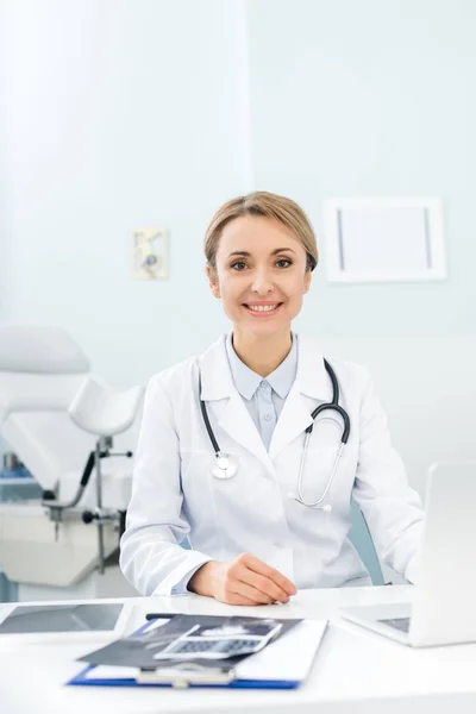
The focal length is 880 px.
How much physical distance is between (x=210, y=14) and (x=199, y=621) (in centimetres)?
323

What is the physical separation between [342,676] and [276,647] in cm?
9

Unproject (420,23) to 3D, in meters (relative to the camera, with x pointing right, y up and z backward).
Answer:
(0.63, 1.15, -3.06)

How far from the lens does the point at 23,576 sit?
10.0 feet

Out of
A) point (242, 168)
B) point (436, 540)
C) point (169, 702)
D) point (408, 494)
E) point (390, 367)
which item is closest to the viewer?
point (169, 702)

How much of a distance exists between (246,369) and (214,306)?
2092 mm

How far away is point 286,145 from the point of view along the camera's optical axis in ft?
10.0

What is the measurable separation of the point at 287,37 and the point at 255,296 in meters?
1.85

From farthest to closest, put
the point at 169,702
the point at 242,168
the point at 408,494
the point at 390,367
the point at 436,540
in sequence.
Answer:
1. the point at 242,168
2. the point at 390,367
3. the point at 408,494
4. the point at 436,540
5. the point at 169,702

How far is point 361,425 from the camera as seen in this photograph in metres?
1.52

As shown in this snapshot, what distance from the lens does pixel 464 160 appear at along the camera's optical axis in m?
3.04

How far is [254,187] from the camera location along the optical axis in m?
3.09

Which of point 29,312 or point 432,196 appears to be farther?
point 29,312

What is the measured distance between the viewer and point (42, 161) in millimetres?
3693

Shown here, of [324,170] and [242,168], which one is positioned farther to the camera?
[242,168]

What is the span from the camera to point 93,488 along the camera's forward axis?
291 cm

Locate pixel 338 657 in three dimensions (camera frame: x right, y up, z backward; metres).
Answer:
(0.09, -0.27, -0.79)

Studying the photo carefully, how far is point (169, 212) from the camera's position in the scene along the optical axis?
3.64 meters

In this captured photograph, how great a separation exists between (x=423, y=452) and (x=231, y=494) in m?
1.19

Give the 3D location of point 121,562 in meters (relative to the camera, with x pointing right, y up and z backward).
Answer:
(-0.18, -0.32, -1.39)

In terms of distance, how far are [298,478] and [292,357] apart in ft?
0.82

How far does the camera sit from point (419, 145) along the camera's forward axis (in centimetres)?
305

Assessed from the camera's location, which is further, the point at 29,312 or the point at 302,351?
the point at 29,312
